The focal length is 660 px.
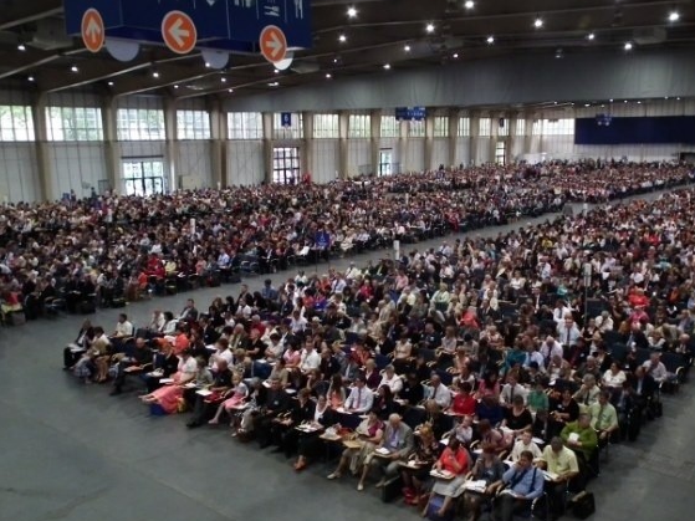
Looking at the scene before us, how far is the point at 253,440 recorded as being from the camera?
10.9 meters

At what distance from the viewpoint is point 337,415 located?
10.2 metres

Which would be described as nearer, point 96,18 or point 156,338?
point 96,18

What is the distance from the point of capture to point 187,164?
5177 centimetres

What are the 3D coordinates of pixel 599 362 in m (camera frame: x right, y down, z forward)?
(4.39, 1.77, 11.20)

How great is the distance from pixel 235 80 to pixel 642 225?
27.5 meters

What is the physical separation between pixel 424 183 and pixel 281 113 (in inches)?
508

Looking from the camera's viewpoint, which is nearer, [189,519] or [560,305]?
[189,519]

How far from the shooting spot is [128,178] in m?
48.3

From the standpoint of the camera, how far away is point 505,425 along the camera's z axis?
9307 millimetres

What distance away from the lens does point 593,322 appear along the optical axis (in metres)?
13.9

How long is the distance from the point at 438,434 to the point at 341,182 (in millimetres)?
39505

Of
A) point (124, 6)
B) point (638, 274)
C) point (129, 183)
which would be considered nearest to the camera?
point (124, 6)

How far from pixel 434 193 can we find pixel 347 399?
32.8 metres

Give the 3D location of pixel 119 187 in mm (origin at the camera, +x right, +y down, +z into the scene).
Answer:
(-15436, -4981, 46546)

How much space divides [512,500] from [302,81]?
1666 inches

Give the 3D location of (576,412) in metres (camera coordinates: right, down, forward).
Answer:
(3.37, 2.24, 9.51)

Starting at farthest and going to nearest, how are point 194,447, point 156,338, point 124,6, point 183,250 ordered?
point 183,250
point 156,338
point 194,447
point 124,6

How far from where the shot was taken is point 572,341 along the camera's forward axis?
12.9 meters

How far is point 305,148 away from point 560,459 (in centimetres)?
5073

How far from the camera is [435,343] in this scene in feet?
44.3

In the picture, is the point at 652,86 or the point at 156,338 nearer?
the point at 156,338

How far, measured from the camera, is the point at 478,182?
154 ft
